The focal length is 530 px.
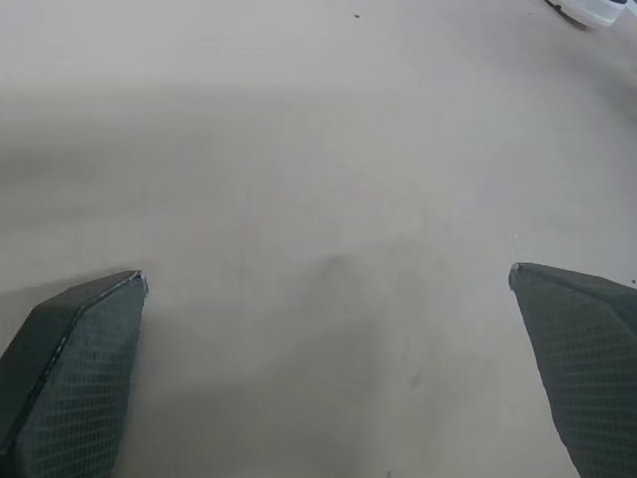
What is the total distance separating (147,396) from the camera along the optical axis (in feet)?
0.31

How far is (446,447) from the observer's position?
4.88 inches

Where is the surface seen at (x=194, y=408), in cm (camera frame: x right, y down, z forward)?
(-2.4, 3.3, 9.9)

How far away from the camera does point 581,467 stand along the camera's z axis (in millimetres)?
81

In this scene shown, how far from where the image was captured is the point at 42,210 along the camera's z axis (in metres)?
0.11

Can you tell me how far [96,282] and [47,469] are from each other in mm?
37

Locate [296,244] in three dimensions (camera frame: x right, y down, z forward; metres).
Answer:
(-0.006, 0.002, 0.138)

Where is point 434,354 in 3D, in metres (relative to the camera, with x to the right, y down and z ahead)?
(0.031, 0.031, 0.141)

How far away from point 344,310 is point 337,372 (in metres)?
0.02

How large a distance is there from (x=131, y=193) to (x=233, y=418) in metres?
0.06

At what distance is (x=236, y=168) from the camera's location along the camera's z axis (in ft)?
0.47

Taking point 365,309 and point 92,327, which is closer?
point 92,327

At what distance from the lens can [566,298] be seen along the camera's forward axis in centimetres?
8.4

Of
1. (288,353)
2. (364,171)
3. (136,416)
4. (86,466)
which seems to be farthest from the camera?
(364,171)

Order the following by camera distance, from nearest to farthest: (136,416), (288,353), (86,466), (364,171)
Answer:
1. (86,466)
2. (136,416)
3. (288,353)
4. (364,171)

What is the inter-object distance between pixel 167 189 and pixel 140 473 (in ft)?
0.21

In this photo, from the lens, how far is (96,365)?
0.240 feet

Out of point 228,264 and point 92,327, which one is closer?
point 92,327

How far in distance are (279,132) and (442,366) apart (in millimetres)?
82

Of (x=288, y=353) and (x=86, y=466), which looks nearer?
(x=86, y=466)

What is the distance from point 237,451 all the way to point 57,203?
0.210 feet

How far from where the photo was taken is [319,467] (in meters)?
0.10

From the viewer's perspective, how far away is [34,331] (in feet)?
0.21
